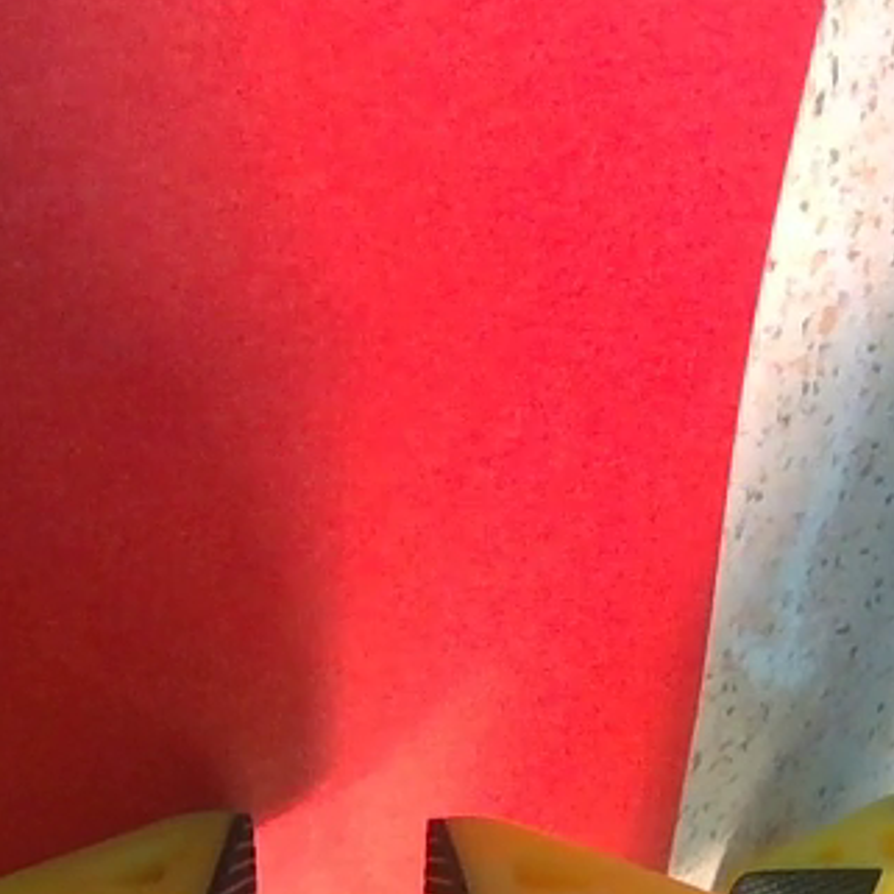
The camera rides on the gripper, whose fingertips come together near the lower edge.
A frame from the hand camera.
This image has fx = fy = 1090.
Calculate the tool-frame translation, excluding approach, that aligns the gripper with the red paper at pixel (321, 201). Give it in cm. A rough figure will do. 0 centimeters to the left and 5 centimeters up
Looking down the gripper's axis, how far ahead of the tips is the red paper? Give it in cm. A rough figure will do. 1 centimeter
